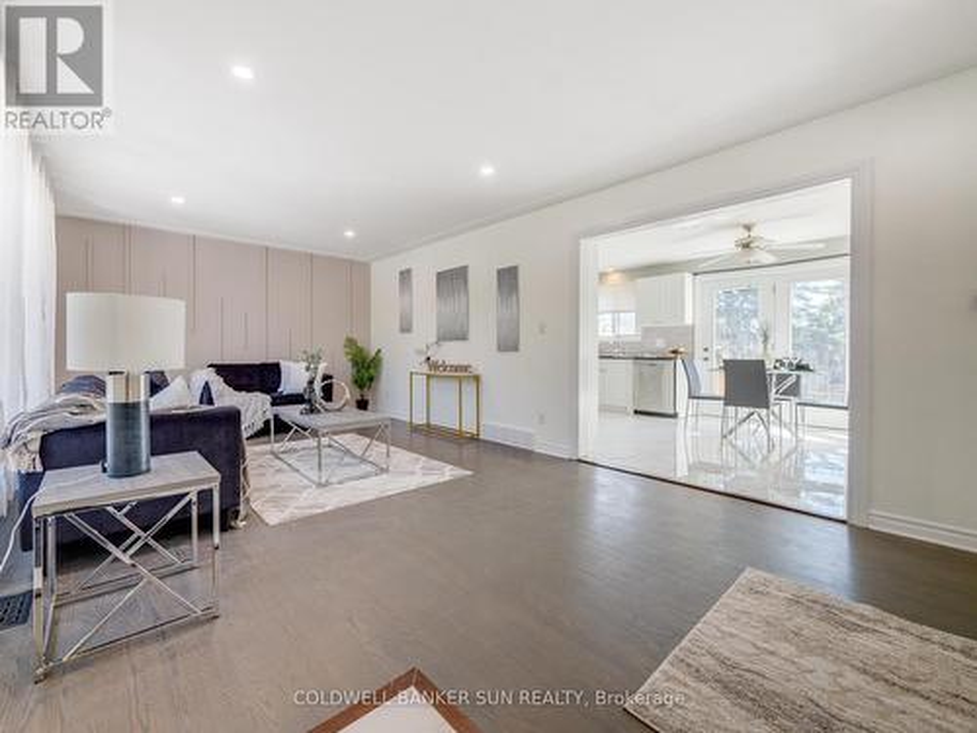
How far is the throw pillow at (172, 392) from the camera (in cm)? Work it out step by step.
Edge pixels: (149, 399), (194, 399)
True size ≈ 30.9 cm
Size in pixels = 194 - 149 = 45 px
Focal length ≈ 430 px
Depth = focal length · true size / size in pixels = 430 · 30.9 / 45 = 295.3 cm
